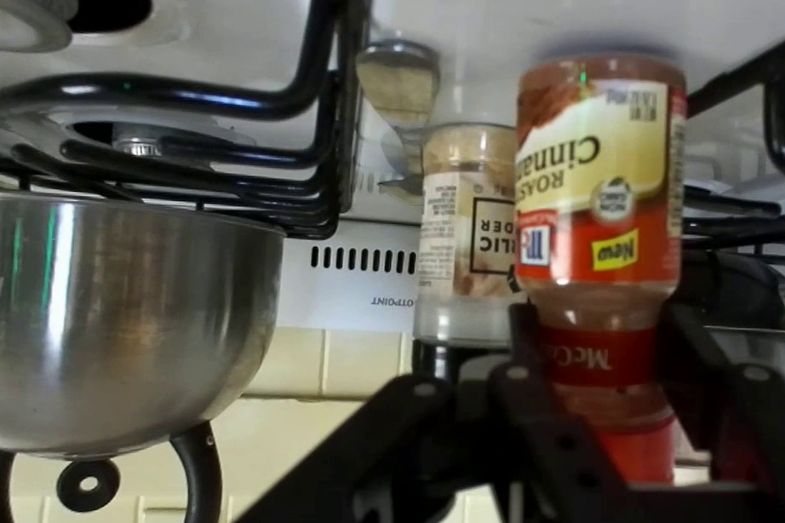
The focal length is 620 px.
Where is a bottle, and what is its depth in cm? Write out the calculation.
Position in the image: (601, 104)
Edges: (517, 263), (679, 269)
Size in the image = √((679 - 517)² + (269 - 263)²) = 162 px
True size ≈ 4.0 cm
Depth = focal length × true size / size in the image = 620 × 4.0 / 162 = 15.3 cm
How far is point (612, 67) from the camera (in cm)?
14.7
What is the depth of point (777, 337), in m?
0.364
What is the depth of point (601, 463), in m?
0.091
